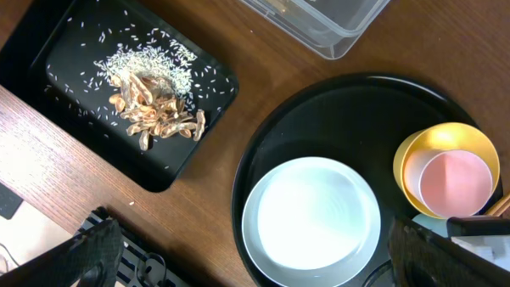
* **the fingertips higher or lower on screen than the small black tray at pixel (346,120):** lower
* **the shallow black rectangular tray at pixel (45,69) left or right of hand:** left
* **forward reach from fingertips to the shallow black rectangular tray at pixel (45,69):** 0.31 meters
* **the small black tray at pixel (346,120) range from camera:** 0.38 meters
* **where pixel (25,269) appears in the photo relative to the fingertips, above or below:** below
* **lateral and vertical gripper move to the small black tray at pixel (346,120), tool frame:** 0.12 meters to the right, 0.08 meters down
